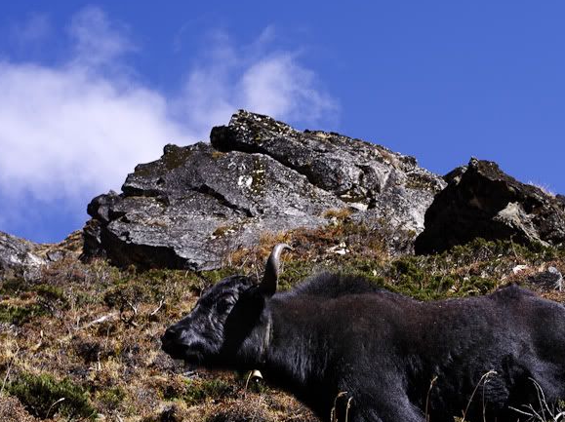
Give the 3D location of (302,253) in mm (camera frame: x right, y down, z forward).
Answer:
(501, 1050, 21862)

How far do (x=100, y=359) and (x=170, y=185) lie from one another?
15056 millimetres

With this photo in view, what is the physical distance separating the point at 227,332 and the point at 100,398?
2815 millimetres

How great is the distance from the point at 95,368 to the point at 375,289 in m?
4.55

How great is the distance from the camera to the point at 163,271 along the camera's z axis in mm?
20177

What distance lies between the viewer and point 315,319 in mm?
9065

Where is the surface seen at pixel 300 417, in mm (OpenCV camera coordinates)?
(194, 2279, 9848)

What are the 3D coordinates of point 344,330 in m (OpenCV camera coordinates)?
(0.61, 1.18, 8.75)

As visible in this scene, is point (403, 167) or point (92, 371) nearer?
point (92, 371)

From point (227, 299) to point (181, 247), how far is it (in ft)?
44.7

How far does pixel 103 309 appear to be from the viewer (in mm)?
15533

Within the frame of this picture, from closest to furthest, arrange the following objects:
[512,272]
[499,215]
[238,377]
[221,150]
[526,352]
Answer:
[526,352] → [238,377] → [512,272] → [499,215] → [221,150]

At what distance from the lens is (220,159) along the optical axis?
28.6 metres

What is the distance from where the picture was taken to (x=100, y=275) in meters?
21.3

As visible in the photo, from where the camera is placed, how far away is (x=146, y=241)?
76.8ft

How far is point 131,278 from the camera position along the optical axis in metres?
19.5

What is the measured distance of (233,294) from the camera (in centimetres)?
936

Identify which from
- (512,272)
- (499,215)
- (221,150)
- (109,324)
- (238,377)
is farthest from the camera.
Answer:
(221,150)

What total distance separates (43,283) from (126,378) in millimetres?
8739

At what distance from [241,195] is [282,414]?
16.8m

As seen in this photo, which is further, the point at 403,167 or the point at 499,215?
the point at 403,167

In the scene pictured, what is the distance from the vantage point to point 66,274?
69.6ft
